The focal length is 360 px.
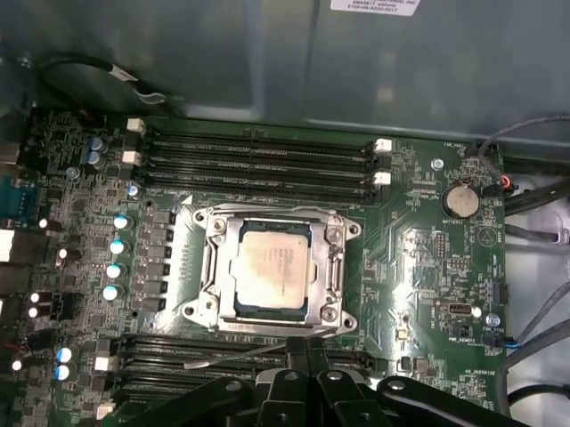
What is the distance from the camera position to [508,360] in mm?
189

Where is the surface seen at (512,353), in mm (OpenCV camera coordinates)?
(123, 73, 187)

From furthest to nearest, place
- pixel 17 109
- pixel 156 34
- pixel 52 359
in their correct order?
pixel 52 359, pixel 17 109, pixel 156 34

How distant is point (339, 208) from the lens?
0.719ft

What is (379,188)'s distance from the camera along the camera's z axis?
206 mm

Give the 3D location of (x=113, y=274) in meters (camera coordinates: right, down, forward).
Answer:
(-0.097, 0.033, 0.201)

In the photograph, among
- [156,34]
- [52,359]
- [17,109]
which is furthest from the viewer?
[52,359]

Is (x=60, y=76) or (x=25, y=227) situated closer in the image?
(x=60, y=76)

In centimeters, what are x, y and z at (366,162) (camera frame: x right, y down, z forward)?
(5.1, -3.4, 21.6)

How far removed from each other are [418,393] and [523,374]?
17.0 cm

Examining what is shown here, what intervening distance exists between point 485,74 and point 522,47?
0.021 meters

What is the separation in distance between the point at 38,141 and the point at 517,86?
10.58 inches

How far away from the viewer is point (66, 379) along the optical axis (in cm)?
20.0

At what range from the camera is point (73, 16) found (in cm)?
14.4

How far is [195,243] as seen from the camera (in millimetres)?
213

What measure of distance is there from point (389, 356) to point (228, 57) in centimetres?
18.5

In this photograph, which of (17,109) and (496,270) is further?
(496,270)

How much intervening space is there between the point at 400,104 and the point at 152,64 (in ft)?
0.431

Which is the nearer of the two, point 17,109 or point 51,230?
point 17,109

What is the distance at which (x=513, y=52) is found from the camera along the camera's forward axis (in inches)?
5.54

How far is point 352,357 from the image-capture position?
20.2 centimetres

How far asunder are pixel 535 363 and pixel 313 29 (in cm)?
23.8

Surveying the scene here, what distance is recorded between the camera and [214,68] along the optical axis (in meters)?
0.175
